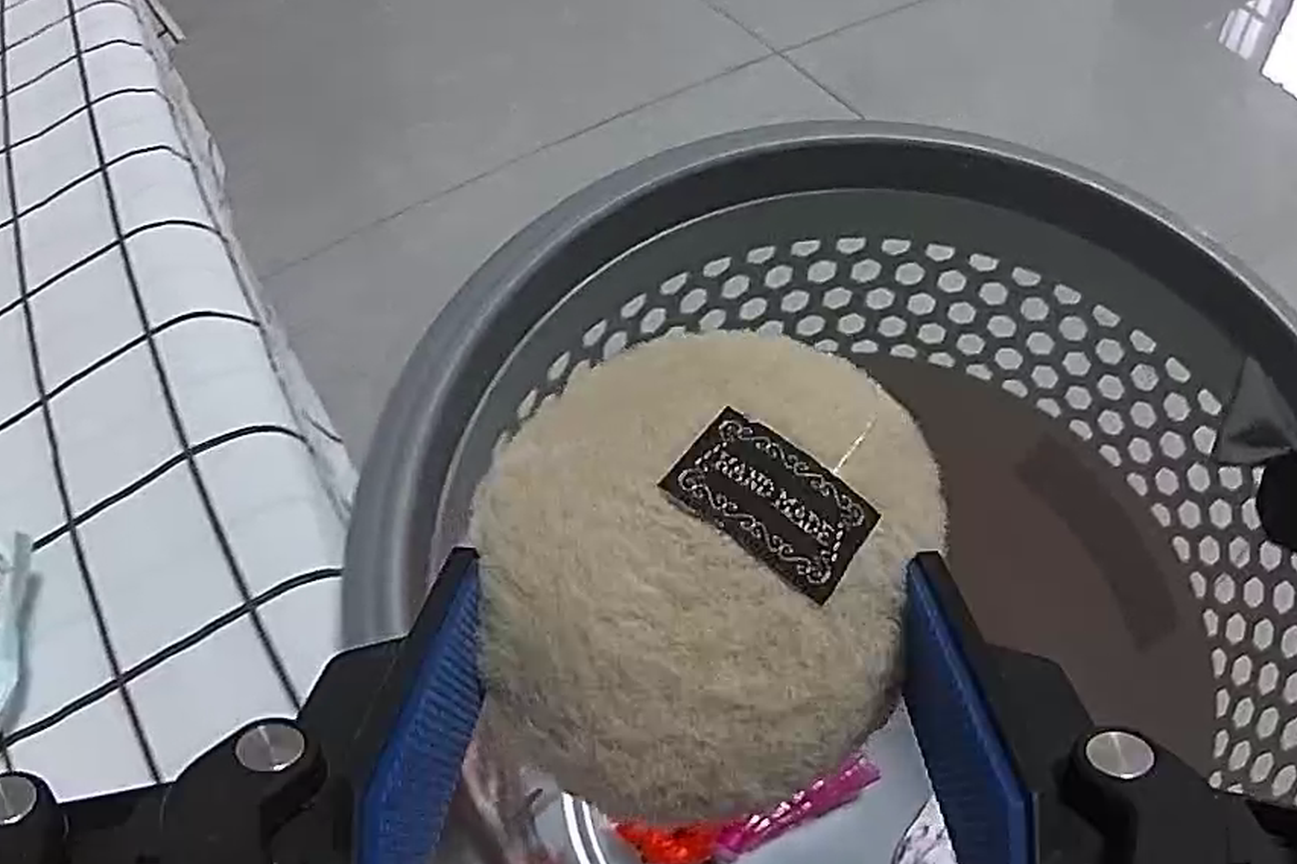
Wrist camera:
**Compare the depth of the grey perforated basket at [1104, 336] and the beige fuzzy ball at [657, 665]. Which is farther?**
grey perforated basket

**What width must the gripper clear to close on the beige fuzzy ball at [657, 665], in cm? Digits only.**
5.3

